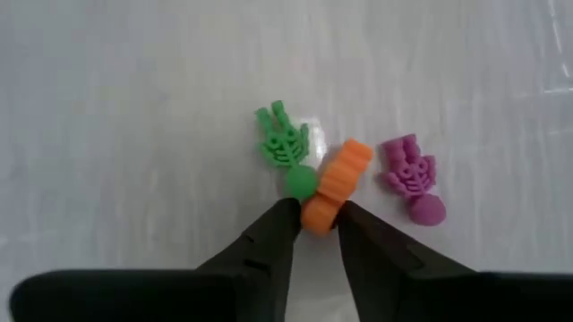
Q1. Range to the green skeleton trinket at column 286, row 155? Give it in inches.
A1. ~4.1 in

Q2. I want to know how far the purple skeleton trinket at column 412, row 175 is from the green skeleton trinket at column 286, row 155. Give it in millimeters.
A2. ~47 mm

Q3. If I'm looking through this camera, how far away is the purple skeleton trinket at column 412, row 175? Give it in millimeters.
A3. ~107 mm

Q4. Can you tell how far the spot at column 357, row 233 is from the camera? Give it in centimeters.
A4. ~8.2 cm

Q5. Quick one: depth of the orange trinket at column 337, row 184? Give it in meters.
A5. ~0.098 m

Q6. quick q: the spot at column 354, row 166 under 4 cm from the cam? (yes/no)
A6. no

